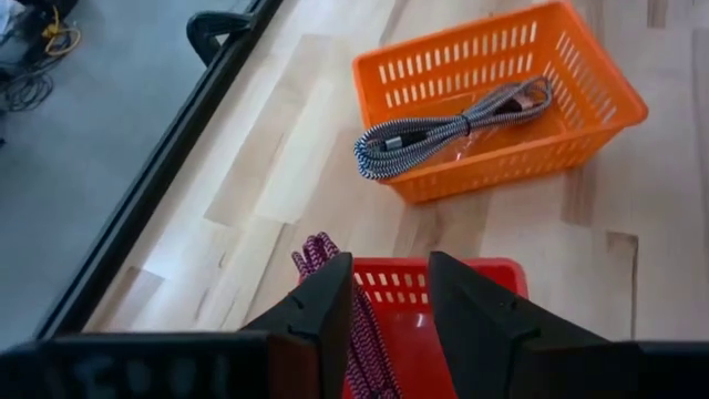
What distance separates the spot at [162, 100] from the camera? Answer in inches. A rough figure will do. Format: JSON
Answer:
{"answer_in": 69}
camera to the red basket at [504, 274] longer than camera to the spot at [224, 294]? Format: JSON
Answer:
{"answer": false}
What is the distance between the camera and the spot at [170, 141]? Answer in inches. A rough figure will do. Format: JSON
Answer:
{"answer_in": 13}
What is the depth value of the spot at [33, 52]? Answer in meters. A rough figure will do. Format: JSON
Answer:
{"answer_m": 2.26}
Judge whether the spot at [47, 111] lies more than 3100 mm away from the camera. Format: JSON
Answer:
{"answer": false}
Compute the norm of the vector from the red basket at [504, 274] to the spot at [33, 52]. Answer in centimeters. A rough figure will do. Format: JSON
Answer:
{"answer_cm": 314}
